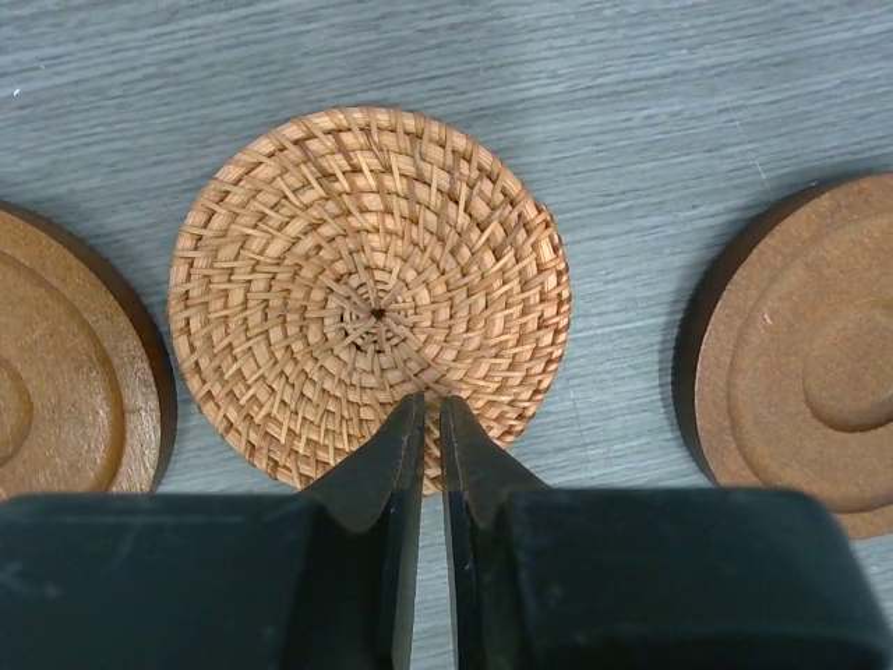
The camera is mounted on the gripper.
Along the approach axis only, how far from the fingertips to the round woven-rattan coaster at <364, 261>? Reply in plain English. The approach depth from the fingertips to the round woven-rattan coaster at <364, 261> is about 2.4 cm.
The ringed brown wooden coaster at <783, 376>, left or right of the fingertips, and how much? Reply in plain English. Lining my fingers up with the ringed brown wooden coaster at <783, 376> takes a sideways move of 10.1 cm to the right.
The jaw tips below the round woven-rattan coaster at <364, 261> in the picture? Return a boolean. True.
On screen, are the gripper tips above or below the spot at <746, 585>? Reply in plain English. The gripper tips appear above the spot at <746, 585> in the 2D image.
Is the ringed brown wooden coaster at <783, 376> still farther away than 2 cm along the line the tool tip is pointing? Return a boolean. false
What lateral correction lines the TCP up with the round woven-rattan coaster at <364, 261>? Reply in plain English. Centering the tool tip on the round woven-rattan coaster at <364, 261> calls for a sideways translation of 1.7 cm to the left.
